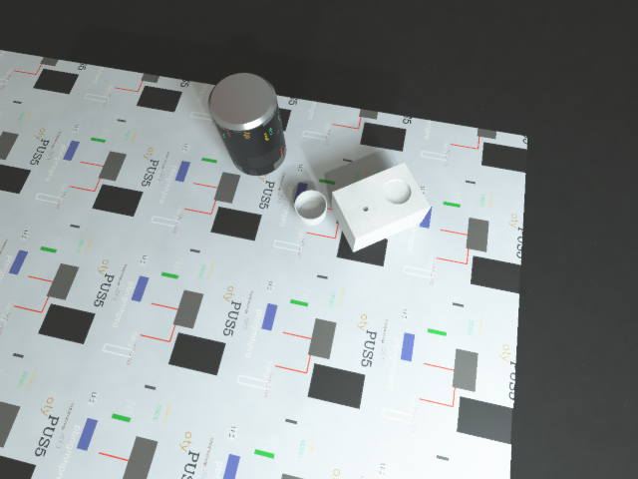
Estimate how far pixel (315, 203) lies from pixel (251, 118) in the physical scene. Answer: 13 cm
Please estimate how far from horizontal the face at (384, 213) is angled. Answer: 0°
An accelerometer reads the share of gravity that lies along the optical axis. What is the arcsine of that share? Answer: 72°
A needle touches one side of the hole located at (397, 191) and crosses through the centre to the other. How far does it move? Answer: 3 cm
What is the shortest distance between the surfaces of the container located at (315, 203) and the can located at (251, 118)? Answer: 6 cm
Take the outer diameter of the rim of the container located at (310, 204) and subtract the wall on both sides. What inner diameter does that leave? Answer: 4 cm
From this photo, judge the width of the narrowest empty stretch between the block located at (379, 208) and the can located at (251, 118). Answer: 9 cm
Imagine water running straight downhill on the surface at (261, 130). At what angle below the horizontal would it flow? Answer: 89°
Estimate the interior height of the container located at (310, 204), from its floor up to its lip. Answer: 2 cm
